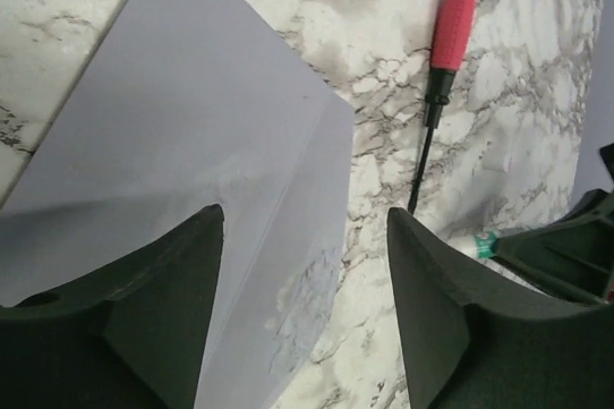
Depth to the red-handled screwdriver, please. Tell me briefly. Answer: That's 29.8 cm.
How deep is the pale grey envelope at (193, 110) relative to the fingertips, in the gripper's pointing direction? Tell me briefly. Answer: Approx. 5.1 cm.
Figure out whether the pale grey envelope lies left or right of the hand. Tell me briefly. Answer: Pretty sure it's left.
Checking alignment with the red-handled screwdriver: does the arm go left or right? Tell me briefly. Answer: Right, that's it.
